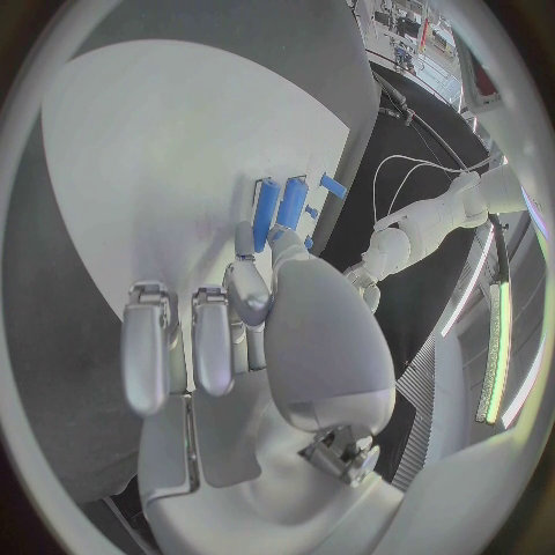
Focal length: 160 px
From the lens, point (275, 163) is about 5in away.
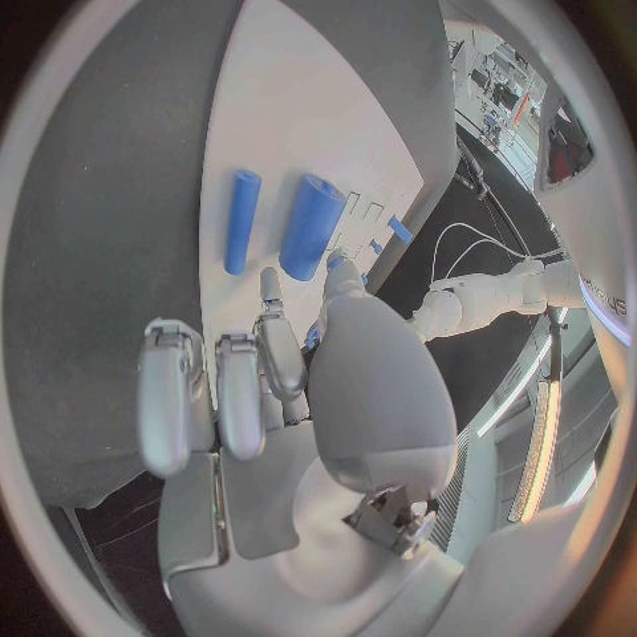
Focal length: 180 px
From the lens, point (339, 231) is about 6in away.
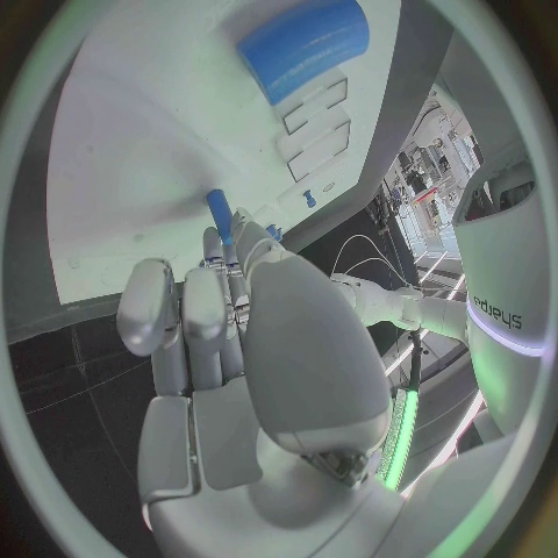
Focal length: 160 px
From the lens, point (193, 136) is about 3in away.
